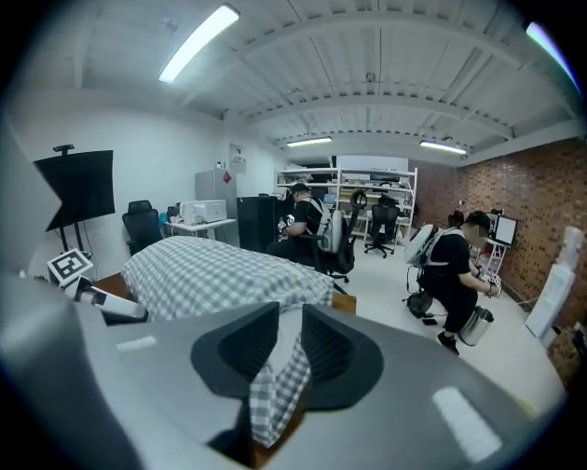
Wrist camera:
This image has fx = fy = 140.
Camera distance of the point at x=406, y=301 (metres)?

1.230 metres

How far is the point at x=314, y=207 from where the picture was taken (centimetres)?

129.2 centimetres

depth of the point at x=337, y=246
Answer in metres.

1.205 metres

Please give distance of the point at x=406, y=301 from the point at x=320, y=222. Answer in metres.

1.278 metres

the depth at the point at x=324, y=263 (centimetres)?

131.2 centimetres

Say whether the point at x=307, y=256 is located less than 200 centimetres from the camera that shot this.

Yep

